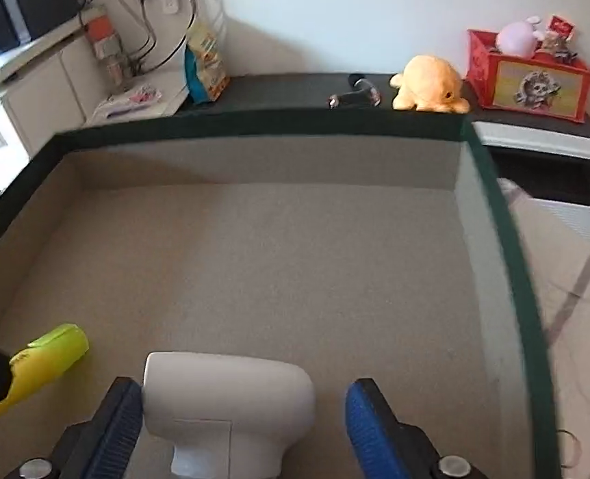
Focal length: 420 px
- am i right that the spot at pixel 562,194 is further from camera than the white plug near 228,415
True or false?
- True
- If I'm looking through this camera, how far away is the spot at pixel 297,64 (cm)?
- 120.4 centimetres
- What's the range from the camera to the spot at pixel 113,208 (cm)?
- 27.2 centimetres
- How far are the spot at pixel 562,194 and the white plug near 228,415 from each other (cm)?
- 107.6 centimetres
